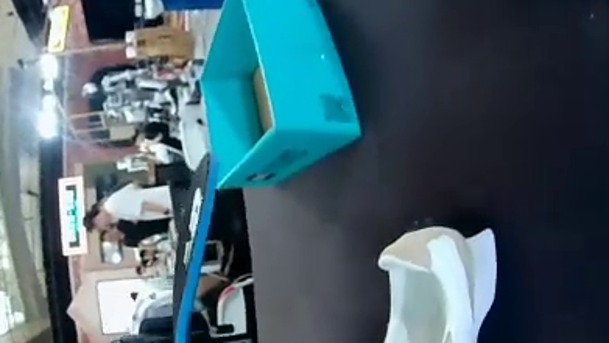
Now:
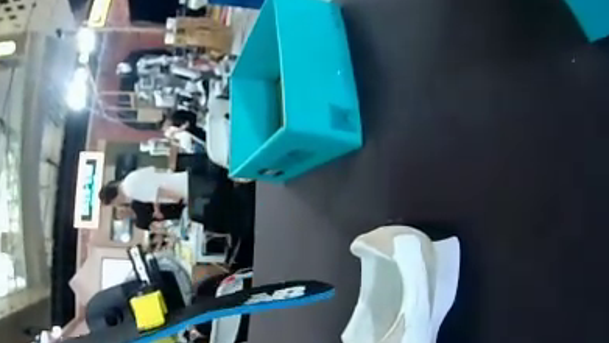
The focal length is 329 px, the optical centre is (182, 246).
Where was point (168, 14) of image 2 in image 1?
[127, 28]
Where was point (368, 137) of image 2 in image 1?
[366, 126]
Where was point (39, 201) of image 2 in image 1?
[25, 234]
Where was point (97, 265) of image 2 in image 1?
[92, 290]
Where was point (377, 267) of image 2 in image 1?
[409, 279]
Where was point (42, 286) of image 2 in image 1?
[41, 317]
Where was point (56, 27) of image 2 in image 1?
[18, 57]
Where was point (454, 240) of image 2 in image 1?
[487, 233]
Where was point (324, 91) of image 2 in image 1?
[311, 80]
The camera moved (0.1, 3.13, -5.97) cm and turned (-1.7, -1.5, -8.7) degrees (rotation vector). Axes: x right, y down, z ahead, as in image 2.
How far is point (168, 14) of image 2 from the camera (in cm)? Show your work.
In image 1: (127, 28)
Lens distortion: too large to triangulate
Depth by eye ≈ 521.5 cm
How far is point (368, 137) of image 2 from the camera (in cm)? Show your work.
In image 1: (366, 126)
Lens distortion: too large to triangulate
Depth by eye ≈ 43.2 cm
